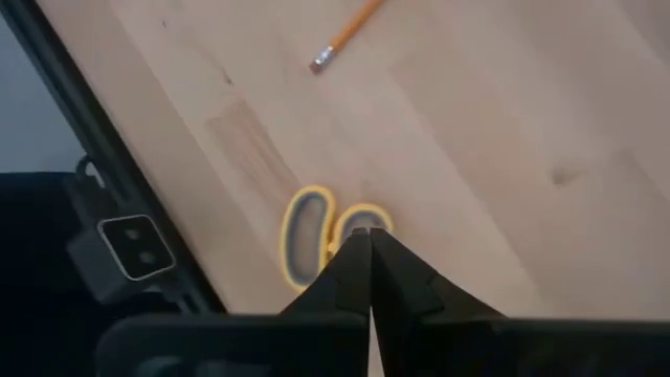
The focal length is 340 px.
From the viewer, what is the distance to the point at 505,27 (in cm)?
21.9

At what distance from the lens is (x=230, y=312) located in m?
0.241

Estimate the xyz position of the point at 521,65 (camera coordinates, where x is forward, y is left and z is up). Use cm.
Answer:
(21.8, -12.1, 7.9)

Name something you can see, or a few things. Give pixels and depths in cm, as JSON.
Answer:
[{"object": "scissors", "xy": [319, 233], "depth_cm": 23.2}]

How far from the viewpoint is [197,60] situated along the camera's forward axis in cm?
24.4

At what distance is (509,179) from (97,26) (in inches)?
12.42

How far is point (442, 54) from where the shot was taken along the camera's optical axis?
0.224 m

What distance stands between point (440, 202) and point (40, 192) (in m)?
0.276

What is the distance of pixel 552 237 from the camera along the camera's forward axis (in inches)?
8.45

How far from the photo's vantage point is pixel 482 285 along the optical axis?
0.220 metres

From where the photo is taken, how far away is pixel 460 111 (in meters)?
0.222

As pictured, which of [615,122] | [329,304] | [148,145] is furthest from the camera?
[148,145]

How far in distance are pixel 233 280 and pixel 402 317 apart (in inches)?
7.84

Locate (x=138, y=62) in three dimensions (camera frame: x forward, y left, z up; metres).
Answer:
(0.249, 0.145, 0.093)

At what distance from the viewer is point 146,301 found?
9.09 inches

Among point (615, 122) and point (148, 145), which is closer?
point (615, 122)

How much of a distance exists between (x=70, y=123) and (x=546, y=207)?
1.117 feet

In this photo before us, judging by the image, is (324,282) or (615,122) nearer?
(324,282)
